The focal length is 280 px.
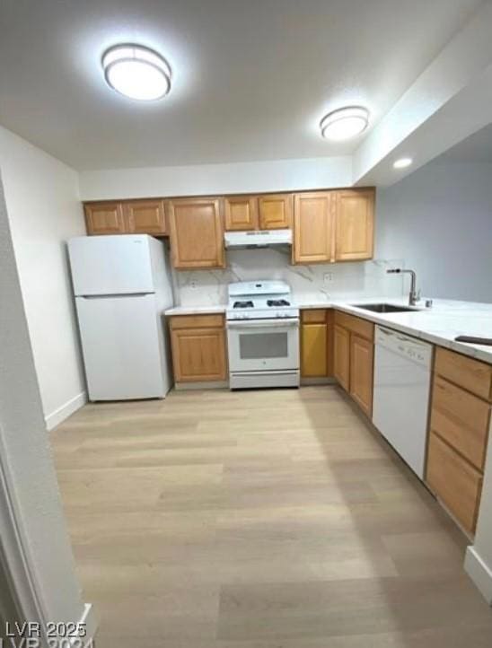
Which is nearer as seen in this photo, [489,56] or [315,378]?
[489,56]

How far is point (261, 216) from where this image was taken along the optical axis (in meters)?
3.00

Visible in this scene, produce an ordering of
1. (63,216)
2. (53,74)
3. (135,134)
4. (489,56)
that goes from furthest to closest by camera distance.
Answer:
1. (63,216)
2. (135,134)
3. (53,74)
4. (489,56)

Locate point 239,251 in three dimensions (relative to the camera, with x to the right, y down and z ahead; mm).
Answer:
(-78, -842, 3295)

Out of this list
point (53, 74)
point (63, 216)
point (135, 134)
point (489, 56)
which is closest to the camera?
point (489, 56)

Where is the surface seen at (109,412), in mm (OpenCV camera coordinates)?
(-1271, 821, 2625)

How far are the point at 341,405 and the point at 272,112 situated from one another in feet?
7.85

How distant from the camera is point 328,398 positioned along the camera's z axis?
268 cm

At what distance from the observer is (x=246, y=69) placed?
1580 millimetres

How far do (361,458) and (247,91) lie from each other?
2.42 m

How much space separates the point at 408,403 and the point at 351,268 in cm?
212

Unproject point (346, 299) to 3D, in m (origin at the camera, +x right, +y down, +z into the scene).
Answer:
(1.19, -0.29, 3.35)

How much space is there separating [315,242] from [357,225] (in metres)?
0.47

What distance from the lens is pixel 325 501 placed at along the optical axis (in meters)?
1.47

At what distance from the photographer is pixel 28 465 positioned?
72cm

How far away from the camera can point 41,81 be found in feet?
5.24

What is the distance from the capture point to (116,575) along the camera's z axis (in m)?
1.14

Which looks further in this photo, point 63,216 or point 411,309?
point 63,216

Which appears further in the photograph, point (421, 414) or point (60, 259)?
point (60, 259)

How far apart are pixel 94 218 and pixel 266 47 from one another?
233cm

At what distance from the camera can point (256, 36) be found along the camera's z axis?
1.37 m

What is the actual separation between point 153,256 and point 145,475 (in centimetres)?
192

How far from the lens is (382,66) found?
5.17 ft
